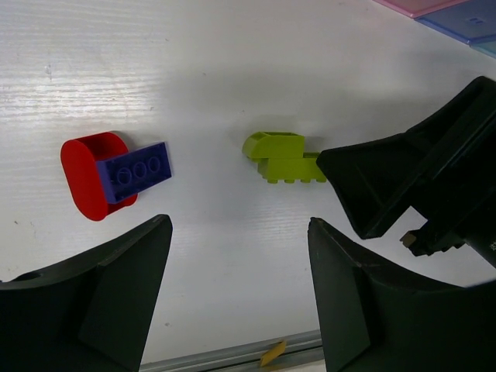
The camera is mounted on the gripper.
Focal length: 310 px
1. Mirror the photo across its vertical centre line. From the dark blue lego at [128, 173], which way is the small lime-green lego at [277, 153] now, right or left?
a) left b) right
a
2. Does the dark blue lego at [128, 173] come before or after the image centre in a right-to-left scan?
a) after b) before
a
